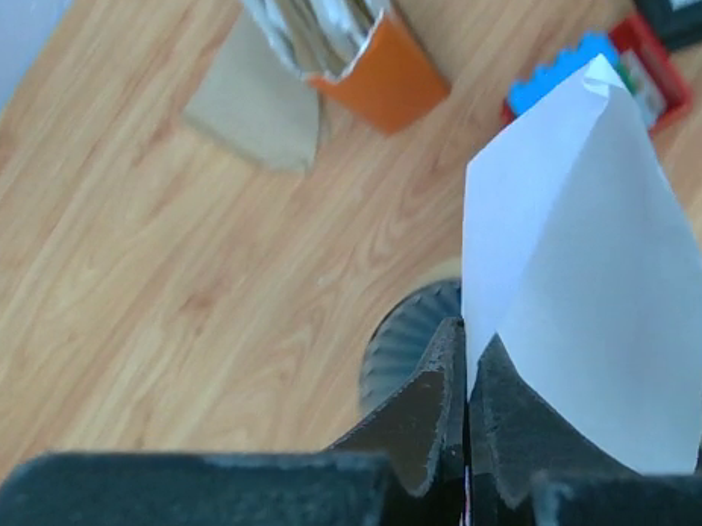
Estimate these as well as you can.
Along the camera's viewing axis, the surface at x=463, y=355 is 11.6 centimetres out.
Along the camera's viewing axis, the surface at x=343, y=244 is 46.4 centimetres out.
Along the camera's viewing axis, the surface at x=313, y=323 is 47.1 centimetres out.
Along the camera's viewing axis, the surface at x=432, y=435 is 8.2 centimetres out.
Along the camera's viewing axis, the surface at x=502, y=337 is 13.3 centimetres out.
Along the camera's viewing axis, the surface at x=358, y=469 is 3.5 centimetres out.
